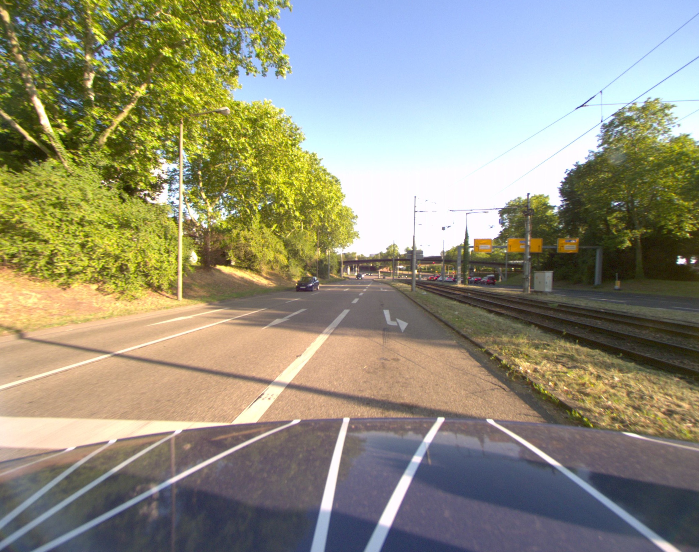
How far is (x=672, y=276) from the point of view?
36415 mm

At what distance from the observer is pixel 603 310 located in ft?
44.0

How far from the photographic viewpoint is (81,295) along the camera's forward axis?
12159 mm

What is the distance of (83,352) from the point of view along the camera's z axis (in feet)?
20.3

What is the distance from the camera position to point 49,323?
8834 millimetres

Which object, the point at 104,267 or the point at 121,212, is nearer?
the point at 104,267

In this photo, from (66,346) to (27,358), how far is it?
1.01m

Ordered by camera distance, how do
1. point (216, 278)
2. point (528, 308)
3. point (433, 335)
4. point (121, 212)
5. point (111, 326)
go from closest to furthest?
point (433, 335) → point (111, 326) → point (121, 212) → point (528, 308) → point (216, 278)

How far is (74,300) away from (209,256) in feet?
40.7

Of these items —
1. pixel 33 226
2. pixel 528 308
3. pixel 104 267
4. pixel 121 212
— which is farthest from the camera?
pixel 528 308

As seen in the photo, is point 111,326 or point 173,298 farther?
point 173,298

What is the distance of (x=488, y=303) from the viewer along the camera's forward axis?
658 inches

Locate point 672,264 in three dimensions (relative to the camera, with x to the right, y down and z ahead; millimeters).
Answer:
(41676, -1473, 36536)

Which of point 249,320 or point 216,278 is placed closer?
point 249,320

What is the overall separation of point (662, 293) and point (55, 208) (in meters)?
46.4

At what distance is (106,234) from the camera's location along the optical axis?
12342 mm

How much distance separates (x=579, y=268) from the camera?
45912 millimetres

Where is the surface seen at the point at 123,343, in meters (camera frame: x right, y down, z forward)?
(-5.71, 1.72, 6.99)

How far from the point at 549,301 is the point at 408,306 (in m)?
9.70

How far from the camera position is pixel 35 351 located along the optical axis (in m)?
6.25

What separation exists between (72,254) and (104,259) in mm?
1009

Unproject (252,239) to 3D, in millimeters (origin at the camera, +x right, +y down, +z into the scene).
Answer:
(-11176, -4163, 31920)

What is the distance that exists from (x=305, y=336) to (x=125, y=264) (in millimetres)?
10377
